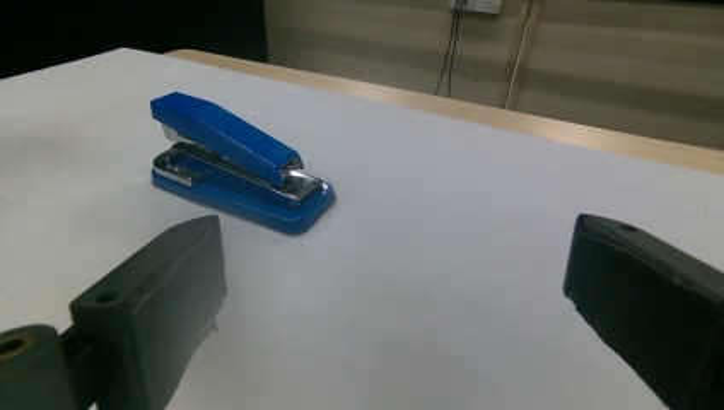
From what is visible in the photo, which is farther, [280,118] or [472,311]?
[280,118]

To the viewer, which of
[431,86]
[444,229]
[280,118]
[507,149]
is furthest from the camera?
[431,86]

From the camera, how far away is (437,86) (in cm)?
141.1

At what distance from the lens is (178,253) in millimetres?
73

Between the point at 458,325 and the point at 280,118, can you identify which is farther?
the point at 280,118

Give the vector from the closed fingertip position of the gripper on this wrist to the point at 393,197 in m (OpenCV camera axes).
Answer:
(0.013, -0.011, 0.145)

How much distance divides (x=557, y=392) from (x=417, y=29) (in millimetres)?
1377

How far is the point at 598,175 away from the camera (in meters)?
0.282

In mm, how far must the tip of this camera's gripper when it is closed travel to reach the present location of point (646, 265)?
62

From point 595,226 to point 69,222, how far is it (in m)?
0.282

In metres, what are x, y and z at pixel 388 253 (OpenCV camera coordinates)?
(0.016, 0.028, 0.215)

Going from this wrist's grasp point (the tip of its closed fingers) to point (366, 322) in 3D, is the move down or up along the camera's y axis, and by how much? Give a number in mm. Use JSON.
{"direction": "down", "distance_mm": 50}

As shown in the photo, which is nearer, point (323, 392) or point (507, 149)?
point (323, 392)

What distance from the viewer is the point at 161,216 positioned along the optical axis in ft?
0.784

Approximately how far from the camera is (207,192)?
0.798ft

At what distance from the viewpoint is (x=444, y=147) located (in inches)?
12.35

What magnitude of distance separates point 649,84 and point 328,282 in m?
1.413

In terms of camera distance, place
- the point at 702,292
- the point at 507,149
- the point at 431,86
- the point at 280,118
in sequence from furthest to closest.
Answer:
1. the point at 431,86
2. the point at 280,118
3. the point at 507,149
4. the point at 702,292

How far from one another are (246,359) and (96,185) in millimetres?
193

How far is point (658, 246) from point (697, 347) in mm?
20

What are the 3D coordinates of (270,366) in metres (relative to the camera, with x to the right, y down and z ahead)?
(-0.039, 0.070, 0.160)

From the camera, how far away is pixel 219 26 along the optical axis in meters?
1.080

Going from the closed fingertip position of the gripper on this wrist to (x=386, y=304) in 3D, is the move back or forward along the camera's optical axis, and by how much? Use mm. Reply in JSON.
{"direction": "forward", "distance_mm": 74}

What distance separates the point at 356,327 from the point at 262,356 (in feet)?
0.145

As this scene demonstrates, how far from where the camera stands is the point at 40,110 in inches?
14.59

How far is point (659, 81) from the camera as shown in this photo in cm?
115.5

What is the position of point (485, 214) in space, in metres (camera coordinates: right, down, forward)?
(0.082, 0.007, 0.244)
